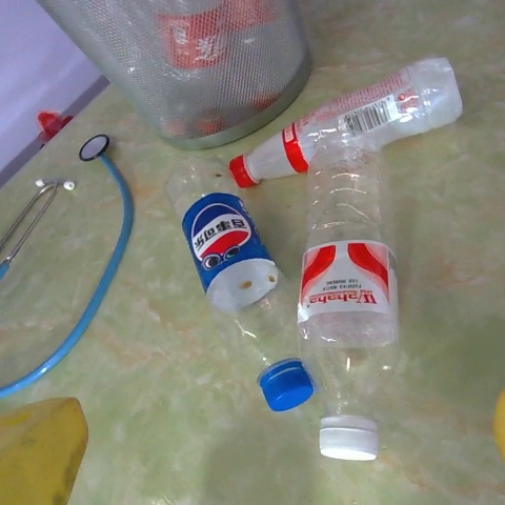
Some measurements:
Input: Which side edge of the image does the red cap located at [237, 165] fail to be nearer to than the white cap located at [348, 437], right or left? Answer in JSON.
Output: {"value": "right"}
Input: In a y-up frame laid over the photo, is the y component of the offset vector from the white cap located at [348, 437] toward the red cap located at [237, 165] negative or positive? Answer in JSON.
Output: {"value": "positive"}
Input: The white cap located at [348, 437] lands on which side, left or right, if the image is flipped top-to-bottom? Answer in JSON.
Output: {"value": "right"}
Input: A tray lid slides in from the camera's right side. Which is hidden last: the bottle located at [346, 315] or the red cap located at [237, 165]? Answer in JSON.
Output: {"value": "the red cap"}
